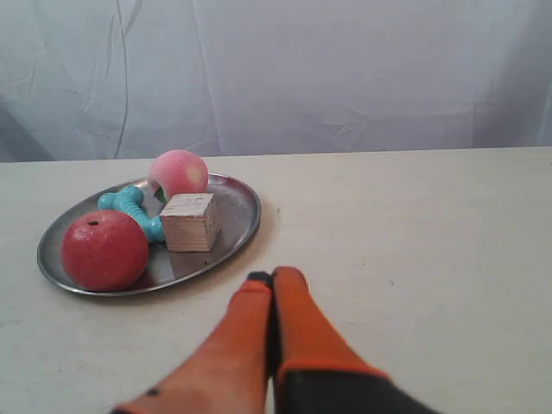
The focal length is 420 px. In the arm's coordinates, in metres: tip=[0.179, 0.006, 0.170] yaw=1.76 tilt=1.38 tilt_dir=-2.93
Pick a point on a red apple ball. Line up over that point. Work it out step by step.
Red apple ball: at (104, 250)
Going straight down, the gripper lands: below the image
Gap right in the image ≈ -0.177 m
Gap up in the image ≈ 0.238 m
Image right, in the arm's axes = (cos(yaw), sin(yaw)) = (cos(1.76), sin(1.76)) = (-0.188, 0.982)
Image up, in the arm's axes = (-sin(yaw), cos(yaw)) = (-0.982, -0.188)
Move = gap right × image right + gap up × image up = -0.177 × (-0.188, 0.982) + 0.238 × (-0.982, -0.188) = (-0.200, -0.219) m
Target = tip + move = (0.179, 0.006) + (-0.200, -0.219) = (-0.021, -0.213) m
Length of the move = √((-0.200)² + (-0.219)²) = 0.297 m
Lined up before the move (within 0.02 m)? 0.297 ≥ 0.02, so no
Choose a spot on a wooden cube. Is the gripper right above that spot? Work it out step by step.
Wooden cube: at (188, 221)
Going straight down, the gripper lands: below the image
Gap right in the image ≈ -0.110 m
Gap up in the image ≈ 0.300 m
Image right, in the arm's axes = (cos(yaw), sin(yaw)) = (cos(1.76), sin(1.76)) = (-0.188, 0.982)
Image up, in the arm's axes = (-sin(yaw), cos(yaw)) = (-0.982, -0.188)
Move = gap right × image right + gap up × image up = -0.110 × (-0.188, 0.982) + 0.300 × (-0.982, -0.188) = (-0.274, -0.164) m
Target = tip + move = (0.179, 0.006) + (-0.274, -0.164) = (-0.095, -0.158) m
Length of the move = √((-0.274)² + (-0.164)²) = 0.319 m
Lined up (within 0.02 m)? 0.319 ≥ 0.02, so no
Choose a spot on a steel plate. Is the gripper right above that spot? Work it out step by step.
Steel plate: at (237, 226)
Going straight down, the gripper lands: below the image
Gap right in the image ≈ -0.064 m
Gap up in the image ≈ 0.343 m
Image right, in the arm's axes = (cos(yaw), sin(yaw)) = (cos(1.76), sin(1.76)) = (-0.188, 0.982)
Image up, in the arm's axes = (-sin(yaw), cos(yaw)) = (-0.982, -0.188)
Move = gap right × image right + gap up × image up = -0.064 × (-0.188, 0.982) + 0.343 × (-0.982, -0.188) = (-0.325, -0.127) m
Target = tip + move = (0.179, 0.006) + (-0.325, -0.127) = (-0.146, -0.121) m
Length of the move = √((-0.325)² + (-0.127)²) = 0.349 m
Lined up (within 0.02 m)? 0.349 ≥ 0.02, so no
